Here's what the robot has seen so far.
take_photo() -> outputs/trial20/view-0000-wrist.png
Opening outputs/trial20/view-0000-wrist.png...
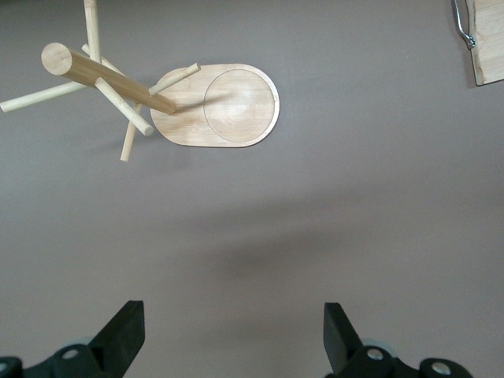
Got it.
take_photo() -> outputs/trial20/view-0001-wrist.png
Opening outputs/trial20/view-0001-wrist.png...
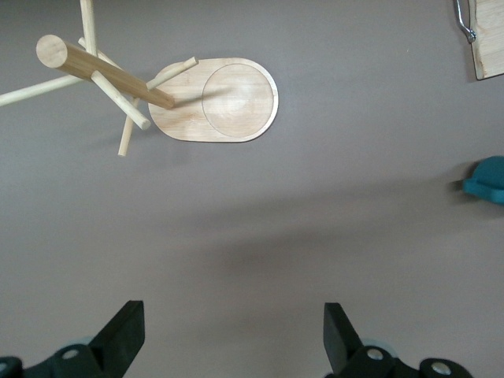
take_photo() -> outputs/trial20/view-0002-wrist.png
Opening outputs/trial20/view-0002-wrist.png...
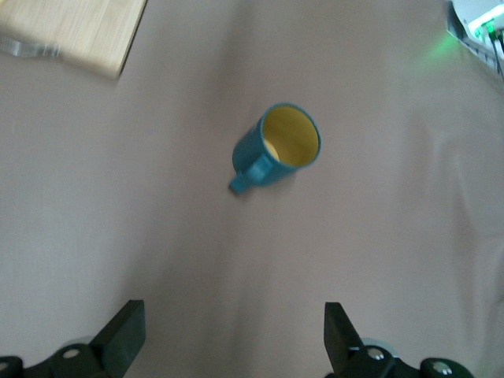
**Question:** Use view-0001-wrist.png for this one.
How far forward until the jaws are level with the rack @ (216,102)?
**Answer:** 359 mm.

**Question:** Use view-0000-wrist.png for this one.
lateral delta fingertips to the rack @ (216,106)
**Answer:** 53 mm to the left.

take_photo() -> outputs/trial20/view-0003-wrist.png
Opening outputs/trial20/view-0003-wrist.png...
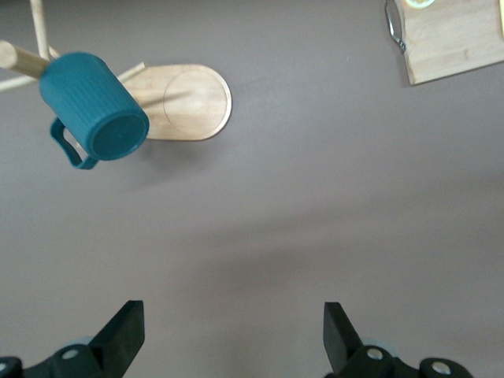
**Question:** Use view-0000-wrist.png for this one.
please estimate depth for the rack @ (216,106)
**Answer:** 510 mm.

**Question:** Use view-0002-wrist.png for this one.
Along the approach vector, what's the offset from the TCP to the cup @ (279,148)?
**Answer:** 259 mm.

